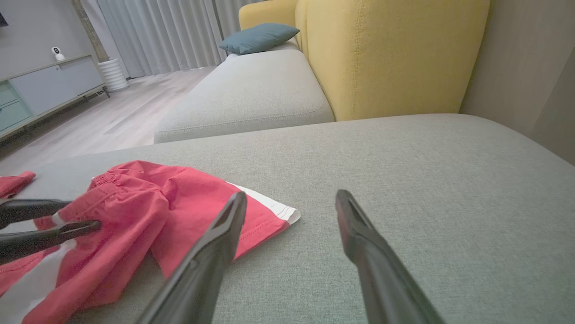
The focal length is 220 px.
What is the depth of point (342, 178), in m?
0.295
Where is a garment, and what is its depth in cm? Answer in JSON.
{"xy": [156, 203], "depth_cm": 21.3}
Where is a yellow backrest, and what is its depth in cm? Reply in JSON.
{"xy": [390, 50], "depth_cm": 47.3}
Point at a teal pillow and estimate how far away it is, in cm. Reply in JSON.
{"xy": [264, 36], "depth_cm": 152.7}
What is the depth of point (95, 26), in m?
2.895
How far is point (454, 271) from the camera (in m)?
0.189
